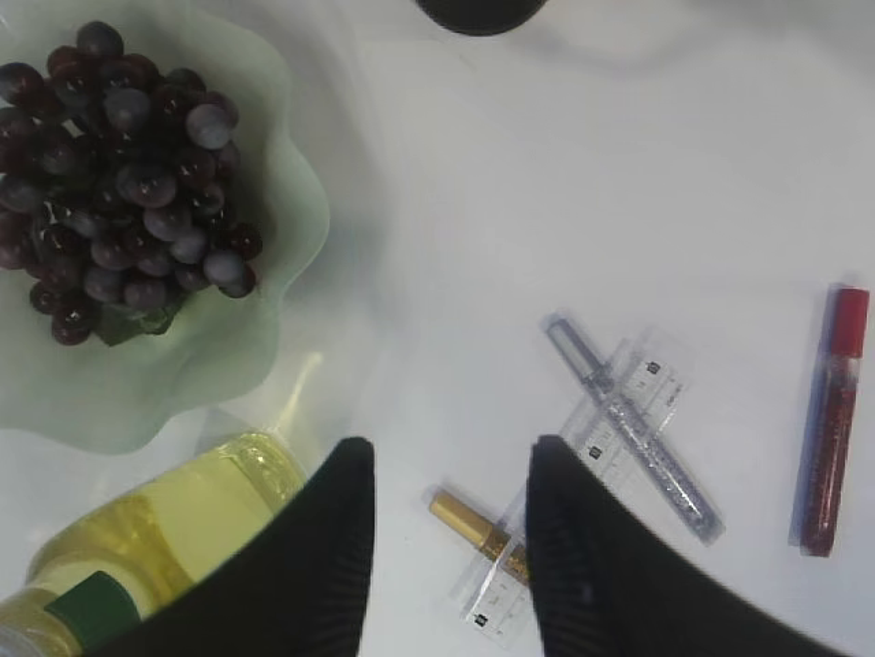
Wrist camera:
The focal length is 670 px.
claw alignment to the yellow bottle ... Left 98 millimeters and down 84 millimeters.
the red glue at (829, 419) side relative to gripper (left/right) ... Right.
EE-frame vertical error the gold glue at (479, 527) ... Down 151 millimeters.
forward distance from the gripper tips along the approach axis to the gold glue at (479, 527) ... 175 millimeters.
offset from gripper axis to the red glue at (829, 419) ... Right 182 millimeters and down 93 millimeters.
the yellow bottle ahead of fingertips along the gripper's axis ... 91 millimeters.
